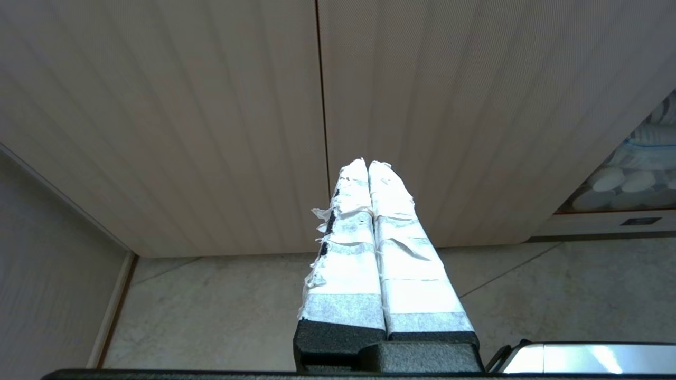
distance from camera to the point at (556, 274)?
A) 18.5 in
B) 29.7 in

B

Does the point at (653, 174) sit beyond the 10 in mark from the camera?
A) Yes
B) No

A

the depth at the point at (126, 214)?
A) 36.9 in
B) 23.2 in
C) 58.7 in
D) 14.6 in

B

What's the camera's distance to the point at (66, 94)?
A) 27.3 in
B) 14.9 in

B

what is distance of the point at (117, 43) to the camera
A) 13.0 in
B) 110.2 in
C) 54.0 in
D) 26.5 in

A

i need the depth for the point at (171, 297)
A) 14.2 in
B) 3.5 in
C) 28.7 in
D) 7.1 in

C

